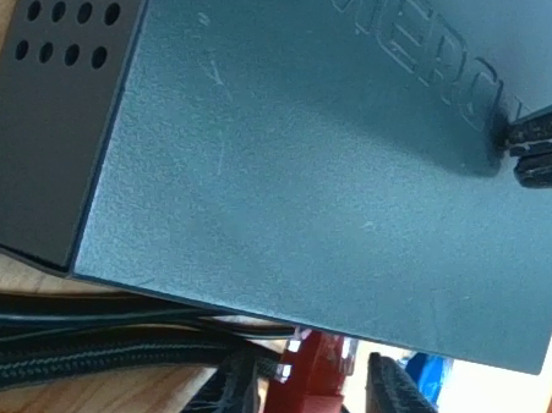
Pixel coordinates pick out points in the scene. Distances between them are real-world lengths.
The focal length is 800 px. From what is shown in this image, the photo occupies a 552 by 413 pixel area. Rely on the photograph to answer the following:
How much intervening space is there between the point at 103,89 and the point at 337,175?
0.138 ft

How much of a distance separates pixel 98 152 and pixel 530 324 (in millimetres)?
137

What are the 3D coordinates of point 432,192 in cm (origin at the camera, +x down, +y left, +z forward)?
(-0.2, -2.8, 14.2)

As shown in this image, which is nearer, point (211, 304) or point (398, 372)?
point (211, 304)

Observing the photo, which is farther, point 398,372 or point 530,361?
point 530,361

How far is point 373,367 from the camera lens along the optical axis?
0.438ft

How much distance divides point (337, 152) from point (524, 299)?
88mm

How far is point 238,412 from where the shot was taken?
111 millimetres

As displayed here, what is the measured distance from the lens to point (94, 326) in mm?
125

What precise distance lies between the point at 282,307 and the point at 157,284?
0.082 feet

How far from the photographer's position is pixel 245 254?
107 mm

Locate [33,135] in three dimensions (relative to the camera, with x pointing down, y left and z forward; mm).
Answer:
(-8, 28, 96)

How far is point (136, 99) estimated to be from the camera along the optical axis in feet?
0.294

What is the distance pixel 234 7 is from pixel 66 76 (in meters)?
0.021

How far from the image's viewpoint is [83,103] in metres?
0.091

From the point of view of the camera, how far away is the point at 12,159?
0.098 meters

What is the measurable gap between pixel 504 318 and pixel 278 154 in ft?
0.306

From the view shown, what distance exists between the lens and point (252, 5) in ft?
0.329

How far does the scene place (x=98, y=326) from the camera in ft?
0.412

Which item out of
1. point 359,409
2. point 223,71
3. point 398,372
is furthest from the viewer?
point 359,409

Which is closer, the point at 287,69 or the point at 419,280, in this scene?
the point at 287,69

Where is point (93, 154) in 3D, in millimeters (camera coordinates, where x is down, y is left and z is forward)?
(-5, 20, 88)

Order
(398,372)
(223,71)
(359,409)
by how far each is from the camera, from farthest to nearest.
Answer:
(359,409) → (398,372) → (223,71)
